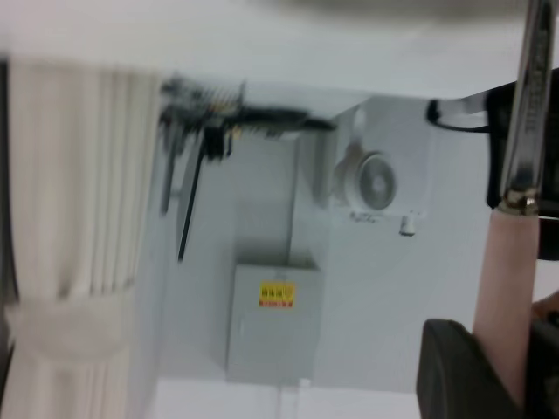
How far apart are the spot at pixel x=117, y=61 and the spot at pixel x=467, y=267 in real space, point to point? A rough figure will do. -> 3.1m
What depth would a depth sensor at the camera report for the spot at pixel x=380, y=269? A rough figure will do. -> 3.3m
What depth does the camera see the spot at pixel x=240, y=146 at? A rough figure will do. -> 3.1m
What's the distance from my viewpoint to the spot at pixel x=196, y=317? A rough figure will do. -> 3.3m
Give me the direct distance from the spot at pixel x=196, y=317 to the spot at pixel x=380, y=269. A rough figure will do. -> 1.2m
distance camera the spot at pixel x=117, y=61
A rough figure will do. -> 0.6m
